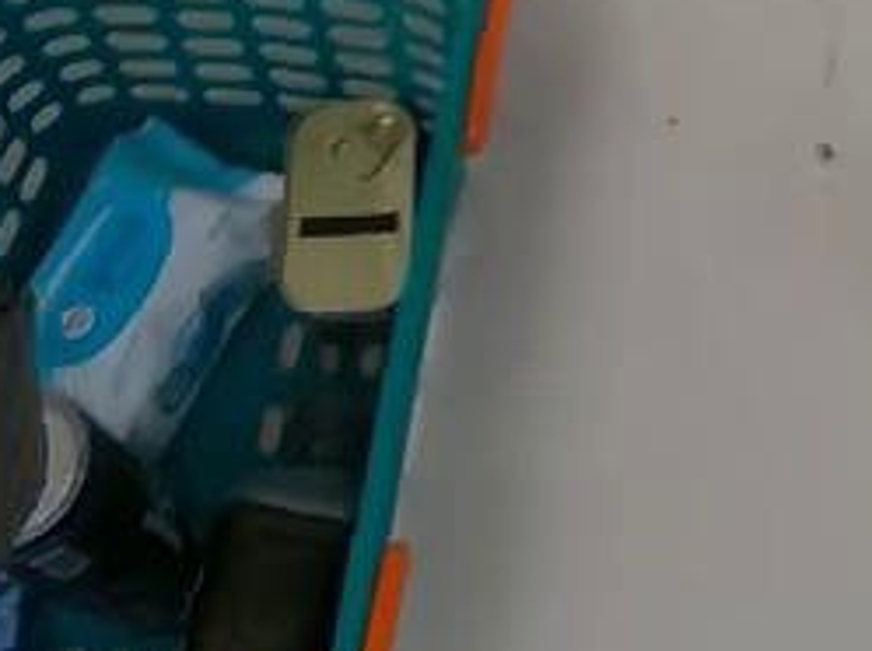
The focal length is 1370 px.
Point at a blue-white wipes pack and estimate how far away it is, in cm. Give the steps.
Pixel: (152, 271)
Endpoints: (62, 232), (229, 328)
Apparent span = √((229 - 62)² + (328 - 232)²) = 193 px
True span ≈ 7.9 cm
Distance = focal length · true span / apparent span = 1370 · 7.9 / 193 = 56.1 cm
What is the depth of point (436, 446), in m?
0.446
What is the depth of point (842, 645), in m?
0.418
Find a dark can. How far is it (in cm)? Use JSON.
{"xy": [99, 540], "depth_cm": 44.1}
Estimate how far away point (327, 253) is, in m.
0.571
